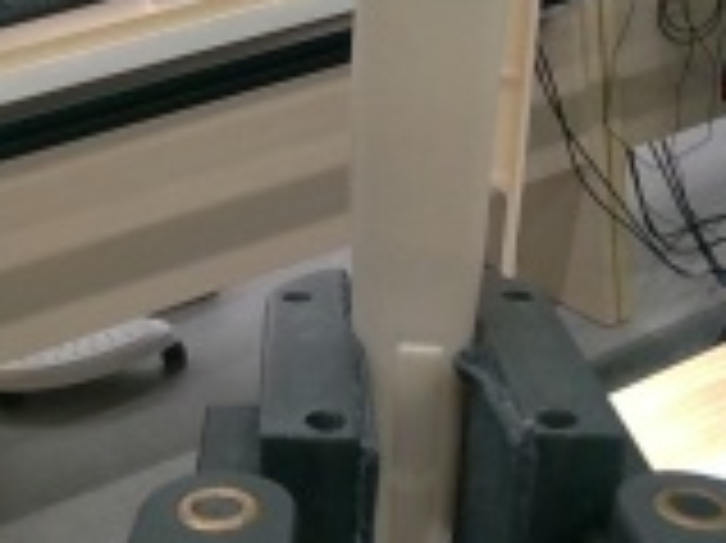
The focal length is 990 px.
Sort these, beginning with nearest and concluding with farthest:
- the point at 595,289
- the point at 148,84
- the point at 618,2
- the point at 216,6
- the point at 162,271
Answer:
1. the point at 148,84
2. the point at 216,6
3. the point at 162,271
4. the point at 618,2
5. the point at 595,289

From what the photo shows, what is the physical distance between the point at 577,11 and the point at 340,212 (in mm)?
488

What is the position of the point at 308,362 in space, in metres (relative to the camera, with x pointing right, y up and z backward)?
(-0.005, -0.008, -0.091)

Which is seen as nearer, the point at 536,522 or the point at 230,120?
the point at 536,522

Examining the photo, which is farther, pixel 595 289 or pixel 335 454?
pixel 595 289

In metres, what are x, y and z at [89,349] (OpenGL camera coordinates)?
(-0.518, -0.147, -1.834)

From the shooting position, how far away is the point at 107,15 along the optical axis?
4.357 feet

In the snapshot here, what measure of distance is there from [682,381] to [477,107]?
502 millimetres

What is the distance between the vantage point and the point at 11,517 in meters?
1.554

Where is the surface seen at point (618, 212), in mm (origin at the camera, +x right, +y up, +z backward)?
(443, 103, -1767)

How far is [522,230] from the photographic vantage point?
6.500 feet

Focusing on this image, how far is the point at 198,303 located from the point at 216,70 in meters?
1.178

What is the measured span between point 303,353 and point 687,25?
172.6 centimetres

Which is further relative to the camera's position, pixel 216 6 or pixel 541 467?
pixel 216 6

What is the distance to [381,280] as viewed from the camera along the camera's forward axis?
0.091 metres

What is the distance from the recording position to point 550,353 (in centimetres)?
9.2

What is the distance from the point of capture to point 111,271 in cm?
139.2

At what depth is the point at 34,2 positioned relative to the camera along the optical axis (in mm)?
1466

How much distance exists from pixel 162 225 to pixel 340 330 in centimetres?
133.7

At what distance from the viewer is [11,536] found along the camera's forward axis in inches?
59.51

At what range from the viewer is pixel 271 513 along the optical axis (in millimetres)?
72

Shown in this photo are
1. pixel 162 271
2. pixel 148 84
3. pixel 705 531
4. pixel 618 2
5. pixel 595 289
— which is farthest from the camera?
pixel 595 289

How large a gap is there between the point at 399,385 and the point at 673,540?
0.031 metres
